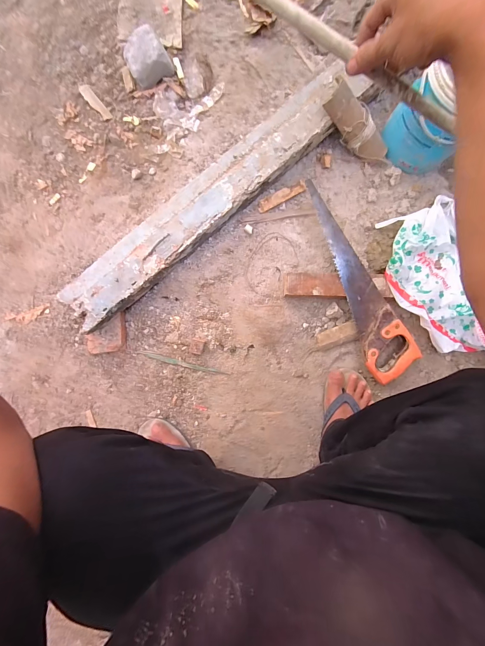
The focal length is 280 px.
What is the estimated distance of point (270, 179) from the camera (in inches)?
24.57

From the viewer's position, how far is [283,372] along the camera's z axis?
0.64 m

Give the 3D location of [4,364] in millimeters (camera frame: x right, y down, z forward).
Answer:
(-553, 97, 656)

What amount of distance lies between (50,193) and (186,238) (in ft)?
1.27

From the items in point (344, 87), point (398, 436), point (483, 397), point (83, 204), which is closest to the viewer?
point (483, 397)

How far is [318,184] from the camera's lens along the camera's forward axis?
2.217ft

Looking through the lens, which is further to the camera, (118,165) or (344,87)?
(118,165)

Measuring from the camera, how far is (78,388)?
0.65 metres

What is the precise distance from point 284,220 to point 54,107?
674 mm

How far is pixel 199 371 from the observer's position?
0.65m

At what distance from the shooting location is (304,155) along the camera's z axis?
2.142ft

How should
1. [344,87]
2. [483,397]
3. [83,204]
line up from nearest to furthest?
[483,397], [344,87], [83,204]

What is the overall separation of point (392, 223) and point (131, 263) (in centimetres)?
58.6

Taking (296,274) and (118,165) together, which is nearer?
(296,274)

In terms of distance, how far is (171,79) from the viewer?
71.9cm

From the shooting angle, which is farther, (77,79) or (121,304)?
(77,79)

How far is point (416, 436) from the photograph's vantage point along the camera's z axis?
0.27m

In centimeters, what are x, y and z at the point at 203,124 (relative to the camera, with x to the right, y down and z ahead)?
(-9.7, -49.8, 70.7)

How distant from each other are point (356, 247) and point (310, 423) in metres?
0.42

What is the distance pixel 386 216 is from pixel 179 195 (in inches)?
18.96

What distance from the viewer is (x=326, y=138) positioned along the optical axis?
2.204 ft

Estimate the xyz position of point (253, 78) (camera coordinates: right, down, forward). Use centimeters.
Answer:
(2.8, -60.5, 69.6)

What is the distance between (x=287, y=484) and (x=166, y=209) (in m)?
0.57
